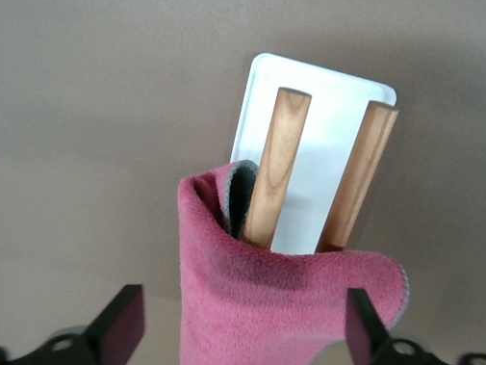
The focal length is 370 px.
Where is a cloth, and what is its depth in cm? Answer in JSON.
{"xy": [262, 310], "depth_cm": 16.9}
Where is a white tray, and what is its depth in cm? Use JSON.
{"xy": [341, 95], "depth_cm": 27.1}
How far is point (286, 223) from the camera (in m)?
0.316
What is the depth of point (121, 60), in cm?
28.2
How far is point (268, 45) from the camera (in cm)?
26.6
